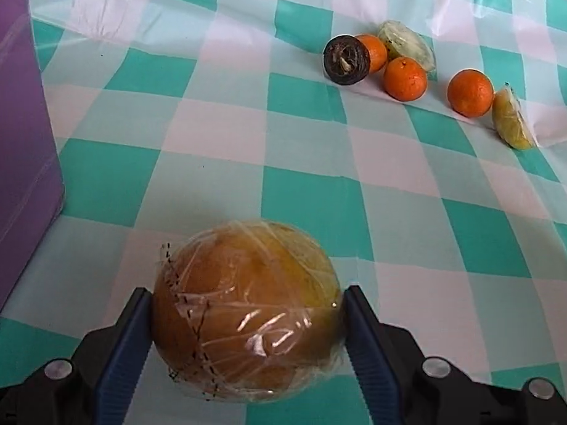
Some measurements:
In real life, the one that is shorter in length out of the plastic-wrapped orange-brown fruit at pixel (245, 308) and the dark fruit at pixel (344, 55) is the dark fruit.
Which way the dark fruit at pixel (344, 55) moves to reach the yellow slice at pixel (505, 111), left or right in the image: right.
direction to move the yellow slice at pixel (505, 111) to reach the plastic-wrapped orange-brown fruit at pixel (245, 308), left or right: left
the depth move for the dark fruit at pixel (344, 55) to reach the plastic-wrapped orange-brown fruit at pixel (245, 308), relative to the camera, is closer
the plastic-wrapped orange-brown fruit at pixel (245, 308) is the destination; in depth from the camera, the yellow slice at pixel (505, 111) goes closer
